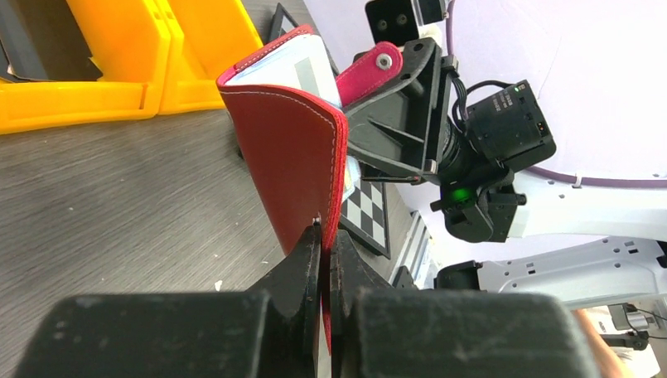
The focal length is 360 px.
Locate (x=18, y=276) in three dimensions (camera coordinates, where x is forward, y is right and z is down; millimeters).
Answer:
(207, -186, 52)

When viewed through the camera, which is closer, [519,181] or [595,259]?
[519,181]

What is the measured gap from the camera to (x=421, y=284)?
27.16 inches

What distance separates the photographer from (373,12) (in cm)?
29.3

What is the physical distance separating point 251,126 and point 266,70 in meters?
0.04

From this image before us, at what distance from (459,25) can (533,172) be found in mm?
402

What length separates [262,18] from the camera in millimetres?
545

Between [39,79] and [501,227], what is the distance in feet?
1.35

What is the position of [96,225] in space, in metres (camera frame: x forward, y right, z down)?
(0.252, -0.170, 0.026)

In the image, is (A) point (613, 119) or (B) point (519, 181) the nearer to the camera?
(B) point (519, 181)

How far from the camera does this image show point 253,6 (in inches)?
21.13

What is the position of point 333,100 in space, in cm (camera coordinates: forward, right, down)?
(20.7, 0.0, -5.1)

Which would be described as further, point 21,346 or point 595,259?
point 595,259

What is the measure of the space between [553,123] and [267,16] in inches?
21.39

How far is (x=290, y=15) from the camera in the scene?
22.95 inches

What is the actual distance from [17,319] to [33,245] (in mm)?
44

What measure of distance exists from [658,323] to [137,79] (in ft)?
3.88

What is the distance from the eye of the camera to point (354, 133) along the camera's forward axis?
0.21 metres

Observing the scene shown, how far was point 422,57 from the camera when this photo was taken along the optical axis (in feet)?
0.80

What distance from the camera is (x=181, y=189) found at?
0.32 meters

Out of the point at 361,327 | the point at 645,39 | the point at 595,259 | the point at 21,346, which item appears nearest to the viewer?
the point at 361,327

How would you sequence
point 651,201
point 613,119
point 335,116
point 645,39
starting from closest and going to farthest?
point 335,116 < point 651,201 < point 645,39 < point 613,119

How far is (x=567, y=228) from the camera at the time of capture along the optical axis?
0.36 meters
